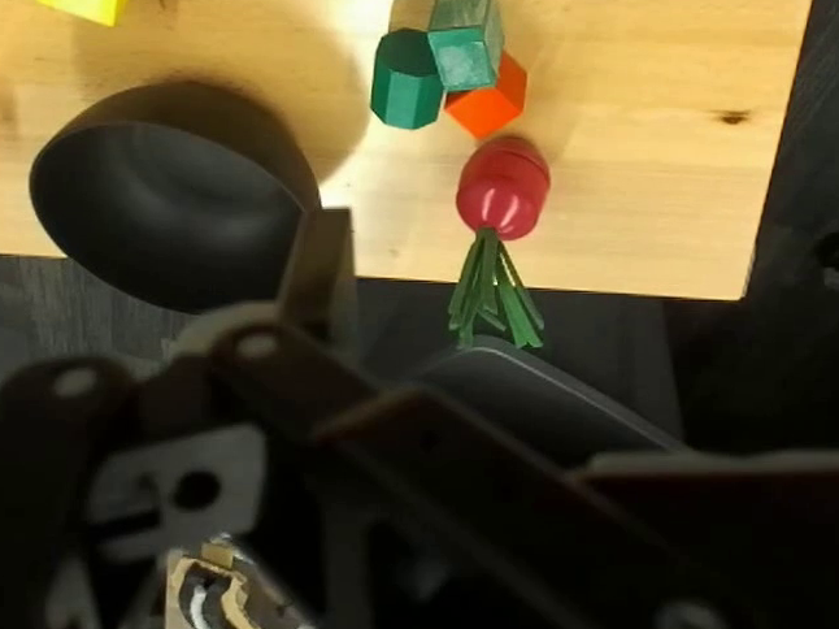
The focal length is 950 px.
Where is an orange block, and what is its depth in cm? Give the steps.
Position in the image: (487, 96)
Opposite edges: (461, 127), (526, 72)
Size in the image = sqrt((526 - 461)^2 + (127 - 72)^2) = 85 px
Actual size: about 4.4 cm
Depth = focal length * actual size / size in the image = 950 * 4.4 / 85 = 49.2 cm
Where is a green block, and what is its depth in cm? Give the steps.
Position in the image: (405, 79)
Opposite edges: (404, 129), (413, 30)
Size in the image = sqrt((413 - 404)^2 + (129 - 30)^2) = 99 px
Actual size: about 5.2 cm
Depth = focal length * actual size / size in the image = 950 * 5.2 / 99 = 49.9 cm
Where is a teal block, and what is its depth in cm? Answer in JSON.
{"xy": [465, 31], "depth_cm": 45.0}
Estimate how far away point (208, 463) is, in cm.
11.3
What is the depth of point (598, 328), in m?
1.623
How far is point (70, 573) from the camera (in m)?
0.080
